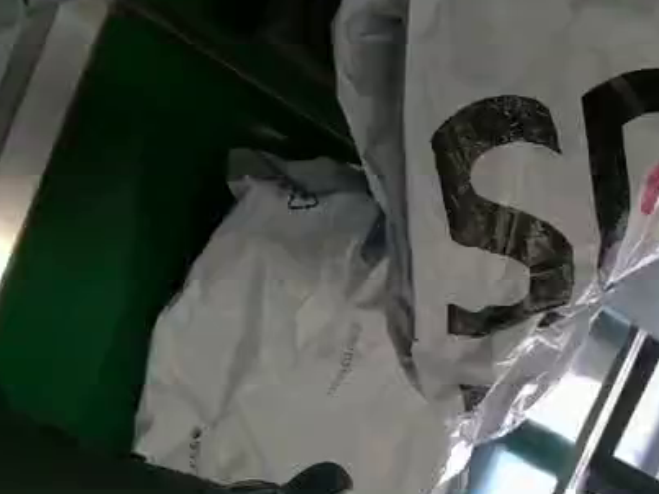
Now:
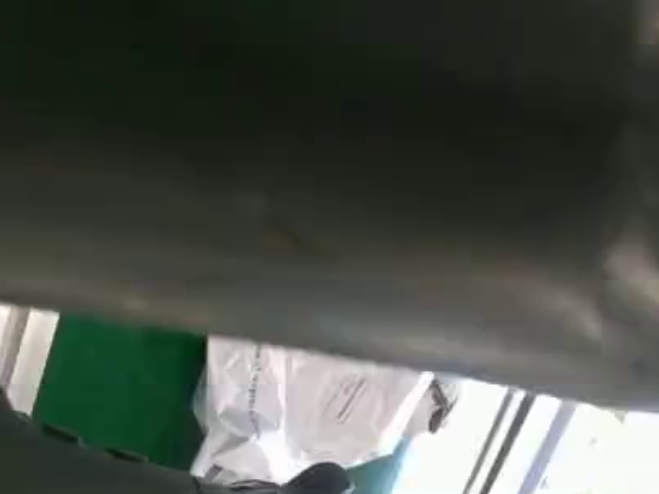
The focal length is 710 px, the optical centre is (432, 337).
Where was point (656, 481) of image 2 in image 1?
out of view
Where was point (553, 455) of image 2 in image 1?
out of view
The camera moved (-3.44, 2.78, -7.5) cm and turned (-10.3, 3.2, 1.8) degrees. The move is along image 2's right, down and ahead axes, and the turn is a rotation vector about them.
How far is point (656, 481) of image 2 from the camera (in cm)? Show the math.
Match in image 1: out of view, so can't triangulate
Depth ≈ 308.7 cm
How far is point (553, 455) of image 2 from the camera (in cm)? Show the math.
Match in image 1: out of view, so can't triangulate
Depth ≈ 334.8 cm
